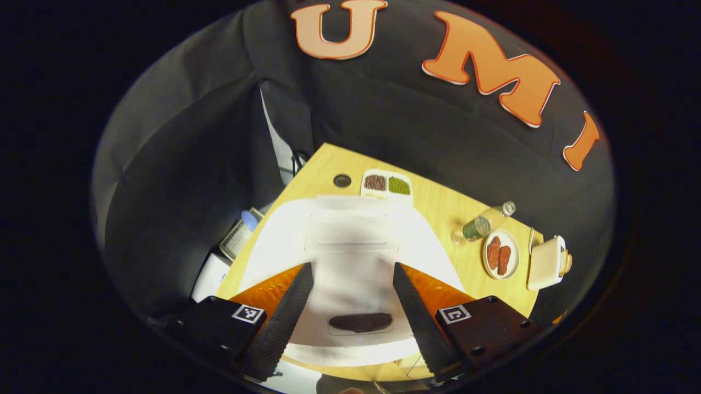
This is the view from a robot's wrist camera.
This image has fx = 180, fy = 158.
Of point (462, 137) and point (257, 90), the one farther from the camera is point (257, 90).
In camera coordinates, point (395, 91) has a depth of 15.0 inches.
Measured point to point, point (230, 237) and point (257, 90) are 36.9 inches apart.
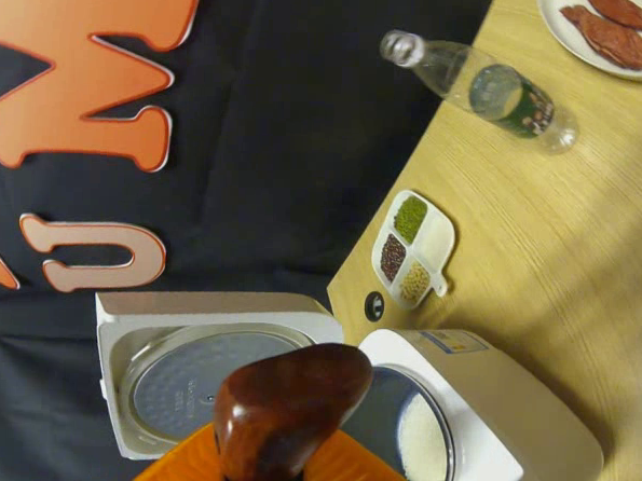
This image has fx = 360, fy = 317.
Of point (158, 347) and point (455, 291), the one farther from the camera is point (455, 291).
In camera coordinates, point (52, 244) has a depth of 20.8 inches.
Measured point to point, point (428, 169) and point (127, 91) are 17.7 inches apart.
